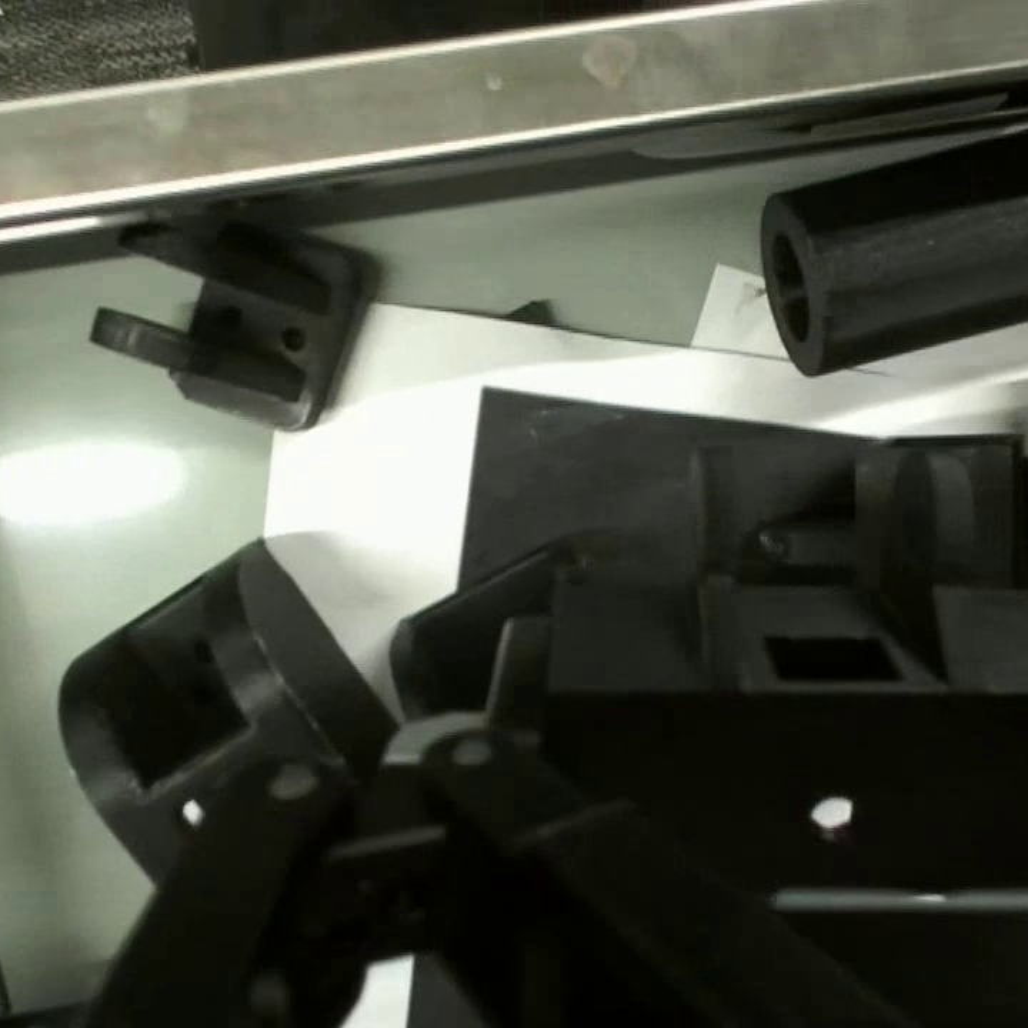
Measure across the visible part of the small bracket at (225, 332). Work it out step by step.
Real size ≈ 4.0 cm
Edge pixels: (203, 404), (259, 225)
Size in the image = √((259 - 203)² + (404 - 225)²) = 188 px
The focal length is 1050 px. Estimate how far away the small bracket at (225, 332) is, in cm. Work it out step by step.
Distance = focal length · real size / size in the image = 1050 · 4.0 / 188 = 22.3 cm
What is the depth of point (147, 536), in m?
0.241
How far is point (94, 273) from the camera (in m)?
0.230
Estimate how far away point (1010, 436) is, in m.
0.231
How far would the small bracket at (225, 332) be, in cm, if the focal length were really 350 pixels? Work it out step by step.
Distance = focal length · real size / size in the image = 350 · 4.0 / 188 = 7.4 cm
